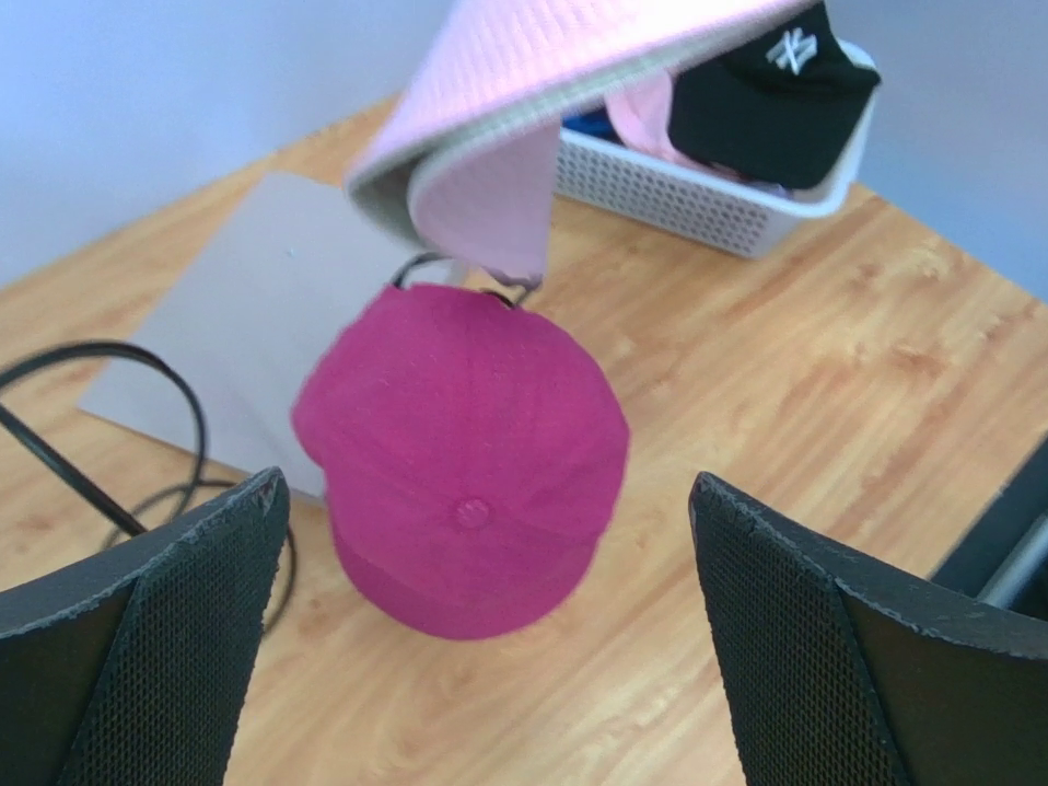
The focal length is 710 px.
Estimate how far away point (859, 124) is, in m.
0.636
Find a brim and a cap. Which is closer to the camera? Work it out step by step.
Brim: at (780, 147), depth ≈ 59.6 cm
Cap: at (460, 423), depth ≈ 31.4 cm
Comparison: 31.4 < 59.6
Closer: cap
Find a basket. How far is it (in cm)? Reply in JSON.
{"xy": [693, 204], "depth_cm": 63.5}
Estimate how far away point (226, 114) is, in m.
0.677
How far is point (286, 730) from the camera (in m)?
0.460
